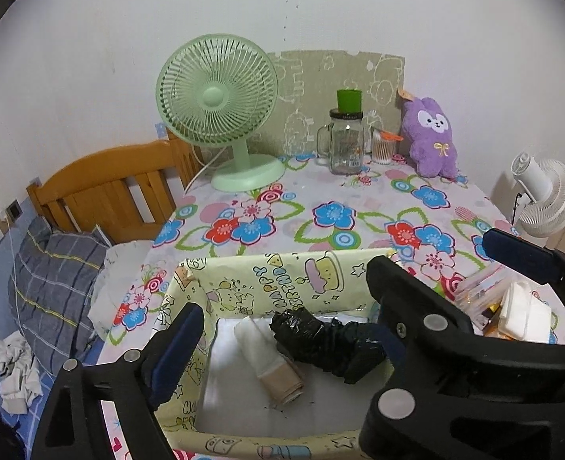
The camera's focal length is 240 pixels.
Who's closer to the camera, the white-and-beige sock roll seen at [271, 359] or the green fan seen at [223, 121]? The white-and-beige sock roll.
Who's closer to the camera, the cotton-swab pot seen at [383, 147] or the black sock roll seen at [326, 343]? The black sock roll.
Who's closer to the camera, the surface at [443, 325] or the purple plush seen at [433, 137]? The surface at [443, 325].
Who's closer to the camera, the yellow cartoon-print box seen at [318, 276] or the surface at [169, 105]? The yellow cartoon-print box seen at [318, 276].
Who's closer to the camera, the surface at [172, 63] or the surface at [351, 426]? The surface at [351, 426].
If I'm looking through this camera, how far away is the surface at [158, 84]? No need to be exact. Don't use digits. Thirty-three centimetres.
How much distance separates the camera from the surface at [271, 94]? No need to be exact. Don't use digits. Thirty-eight centimetres.
Distance from the black sock roll seen at [326, 343] to the purple plush seen at [433, 137]? No need to be exact. Don't use digits. Fifty-two centimetres.
